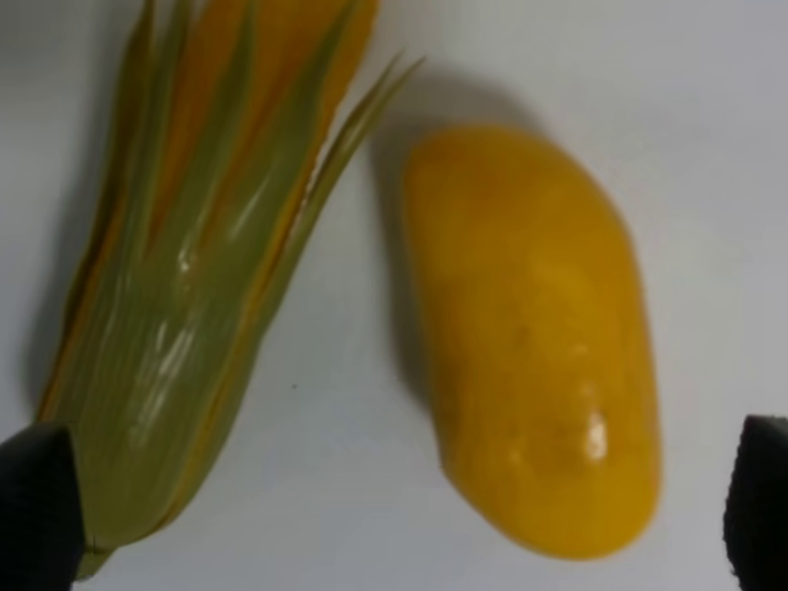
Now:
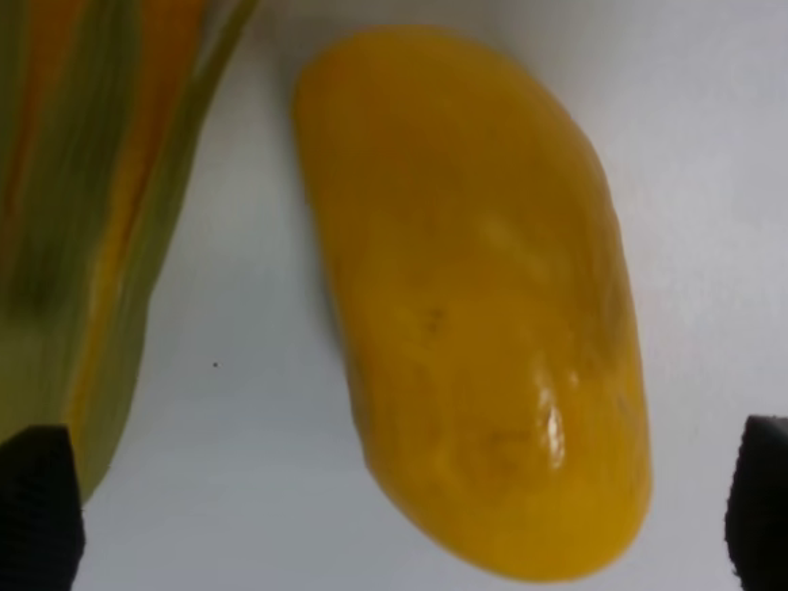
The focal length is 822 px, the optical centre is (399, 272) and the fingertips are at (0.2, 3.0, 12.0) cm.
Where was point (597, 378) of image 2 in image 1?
[632, 390]
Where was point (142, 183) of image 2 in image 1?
[288, 230]
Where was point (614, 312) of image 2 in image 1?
[642, 338]
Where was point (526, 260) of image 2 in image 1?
[584, 292]
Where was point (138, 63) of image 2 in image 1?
[313, 136]
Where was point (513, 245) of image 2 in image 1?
[578, 281]
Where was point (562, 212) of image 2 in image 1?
[611, 257]
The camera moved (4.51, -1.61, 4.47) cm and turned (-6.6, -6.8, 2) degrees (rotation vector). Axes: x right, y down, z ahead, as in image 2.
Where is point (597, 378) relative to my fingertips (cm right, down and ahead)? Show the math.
Match in image 1: (632, 390)
Lens distortion: small
Without the rotation = (632, 390) rotated by (6.6, 6.8, -2) degrees = (741, 287)
Disparity in x = 741 - 597 = 144 px
Pixels from centre = 741 - 399 = 342 px
Depth = (focal length · move right - pixels from centre · move ahead) / disparity = (822 · 4.51 - 342 · 4.47) / 144 = (3707.22 - 1528.74) / 144 = 2178.48 / 144 = 15.1 cm
Right of the camera = (x - centre x) · depth / focal length = (597 - 399) · 15.1 / 822 = 3.6 cm
Down from the camera = (y - centre y) · depth / focal length = (378 - 272) · 15.1 / 822 = 1.9 cm
From the fingertips = (right, down, depth) - fingertips = (3.6, 1.9, 15.1) - (0.2, 3.0, 12.0) = (3.4, -1.1, 3.1) cm
Would closing now pinch that exact spot? no
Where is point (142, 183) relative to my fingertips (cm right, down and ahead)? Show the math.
Match in image 1: (288, 230)
Lens distortion: small
Without the rotation = (288, 230) rotated by (6.6, 6.8, -2) degrees = (382, 137)
Disparity in x = 382 - 142 = 240 px
Pixels from centre = 382 - 399 = -17 px
Depth = (focal length · move right - pixels from centre · move ahead) / disparity = (822 · 4.51 - (-17) · 4.47) / 240 = (3707.22 - (-75.99)) / 240 = 3783.21 / 240 = 15.8 cm
Right of the camera = (x - centre x) · depth / focal length = (142 - 399) · 15.8 / 822 = -4.9 cm
Down from the camera = (y - centre y) · depth / focal length = (183 - 272) · 15.8 / 822 = -1.7 cm
From the fingertips = (right, down, depth) - fingertips = (-4.9, -1.7, 15.8) - (0.2, 3.0, 12.0) = (-5.1, -4.7, 3.8) cm
Would closing now pinch that exact spot? no
